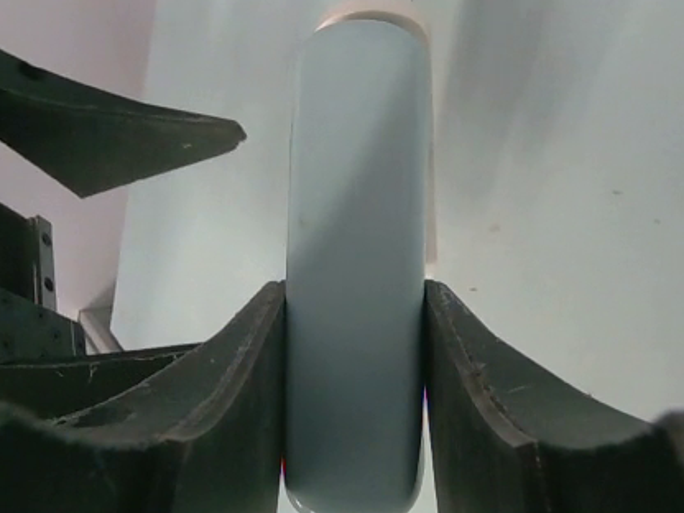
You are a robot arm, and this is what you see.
1. Estimate the camera's range to the spot at (352, 480). Give it in inches. Round it. Reply in plain English.
5 inches, roughly.
2. is the camera less than 9 inches away from the spot at (250, 425)
(yes/no)
yes
3. Estimate the distance from the camera to the spot at (489, 446). Give it in inches. Round it. Reply in plain English.
3 inches, roughly.
4. Please tell me the depth of the spot at (446, 38) as seen from the camera. Give it in inches. Round it. Reply in plain English.
Around 10 inches.
5. How far away does the spot at (186, 260) sit from the point where this was shot? Give it in inches. Round it. Reply in plain English.
It's 17 inches away.
